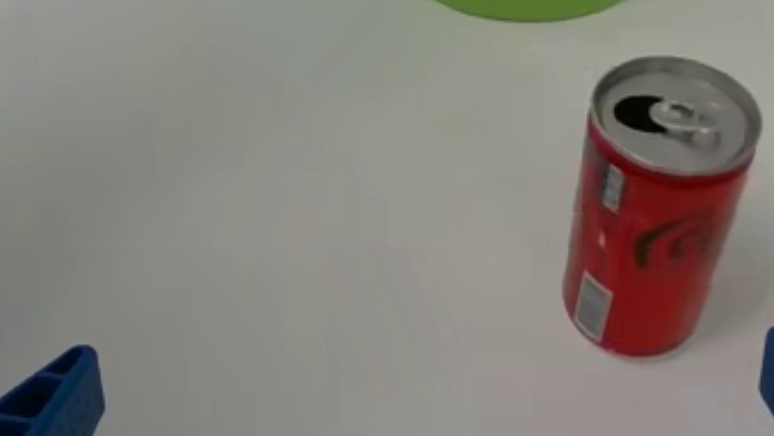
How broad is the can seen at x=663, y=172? 4.8 cm.
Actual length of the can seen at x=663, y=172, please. 10.6 cm.
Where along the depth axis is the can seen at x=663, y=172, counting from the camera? 26.2 cm.
